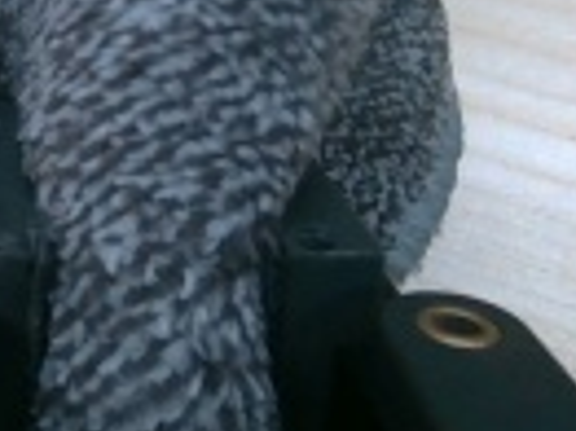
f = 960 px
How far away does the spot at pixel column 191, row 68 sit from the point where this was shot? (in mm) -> 79 mm
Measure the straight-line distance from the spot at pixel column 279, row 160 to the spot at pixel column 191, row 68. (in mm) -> 11 mm
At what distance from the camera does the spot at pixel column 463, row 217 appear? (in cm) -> 17.4 cm
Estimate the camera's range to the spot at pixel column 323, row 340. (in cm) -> 8.2 cm
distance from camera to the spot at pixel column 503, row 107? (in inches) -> 7.2 in
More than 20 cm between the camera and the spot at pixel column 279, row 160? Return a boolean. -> false
